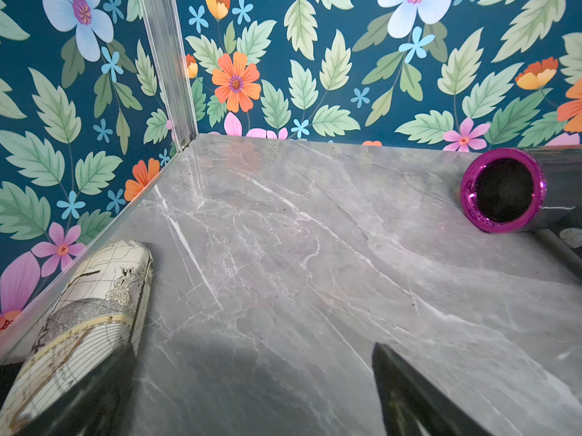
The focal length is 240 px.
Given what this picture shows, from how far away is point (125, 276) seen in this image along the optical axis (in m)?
0.168

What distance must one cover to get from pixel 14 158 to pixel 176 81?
0.879ft

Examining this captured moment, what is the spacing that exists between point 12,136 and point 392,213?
393 mm

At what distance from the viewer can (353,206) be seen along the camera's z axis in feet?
0.992

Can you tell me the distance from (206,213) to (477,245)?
283 millimetres

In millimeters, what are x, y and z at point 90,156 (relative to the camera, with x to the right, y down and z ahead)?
(-250, -72, 274)

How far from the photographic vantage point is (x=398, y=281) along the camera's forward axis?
0.749ft

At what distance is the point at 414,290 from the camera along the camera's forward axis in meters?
0.223

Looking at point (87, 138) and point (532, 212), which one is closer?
point (532, 212)

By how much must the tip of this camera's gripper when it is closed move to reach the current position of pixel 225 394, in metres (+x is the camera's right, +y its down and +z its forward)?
(-0.030, 0.056, 0.060)

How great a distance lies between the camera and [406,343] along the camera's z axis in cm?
19.0

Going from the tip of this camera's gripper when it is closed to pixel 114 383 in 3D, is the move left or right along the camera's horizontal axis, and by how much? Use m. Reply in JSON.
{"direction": "left", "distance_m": 0.046}

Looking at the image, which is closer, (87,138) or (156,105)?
(87,138)

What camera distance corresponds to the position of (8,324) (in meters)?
0.204

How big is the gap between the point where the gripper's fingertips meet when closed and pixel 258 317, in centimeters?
10.2

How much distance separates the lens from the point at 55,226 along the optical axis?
0.242 m

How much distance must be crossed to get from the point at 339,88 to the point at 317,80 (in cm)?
3.6

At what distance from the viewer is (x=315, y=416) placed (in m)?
0.151

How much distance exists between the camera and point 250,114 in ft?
1.429

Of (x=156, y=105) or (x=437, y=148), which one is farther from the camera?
(x=437, y=148)

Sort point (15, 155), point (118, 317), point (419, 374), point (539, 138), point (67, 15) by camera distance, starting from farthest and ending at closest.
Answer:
point (539, 138) > point (67, 15) > point (15, 155) > point (118, 317) > point (419, 374)

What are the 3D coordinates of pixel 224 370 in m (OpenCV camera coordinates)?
(-0.046, 0.099, 0.163)

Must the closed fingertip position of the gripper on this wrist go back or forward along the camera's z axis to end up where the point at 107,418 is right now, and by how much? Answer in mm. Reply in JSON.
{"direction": "back", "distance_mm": 21}

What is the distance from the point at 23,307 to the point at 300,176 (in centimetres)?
34.6

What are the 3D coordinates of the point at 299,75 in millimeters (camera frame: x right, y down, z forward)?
(10, -211, 393)

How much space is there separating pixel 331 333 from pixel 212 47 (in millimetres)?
426

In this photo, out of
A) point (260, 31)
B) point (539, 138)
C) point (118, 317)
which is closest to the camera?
point (118, 317)
